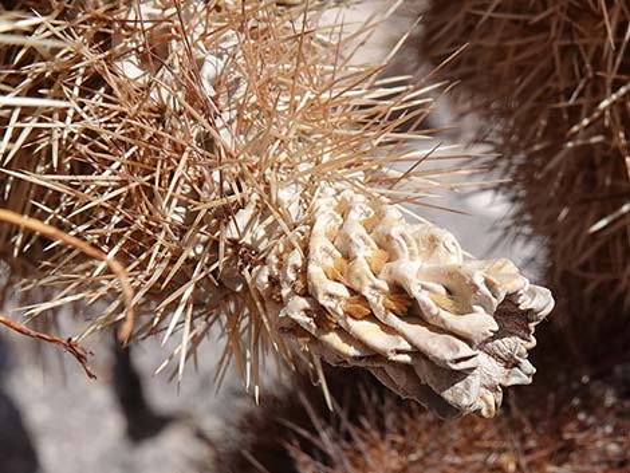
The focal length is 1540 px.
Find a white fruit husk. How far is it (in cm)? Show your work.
Location: (402, 304)
Edges: (252, 213), (534, 369)
Size in the image = sqrt((534 - 252)^2 + (369 - 213)^2) = 322 px
Real size: about 6.5 cm
Depth = focal length * real size / size in the image = 1540 * 6.5 / 322 = 31.1 cm
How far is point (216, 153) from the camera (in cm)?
33.8
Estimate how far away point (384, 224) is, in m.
0.321
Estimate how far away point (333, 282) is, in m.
0.314
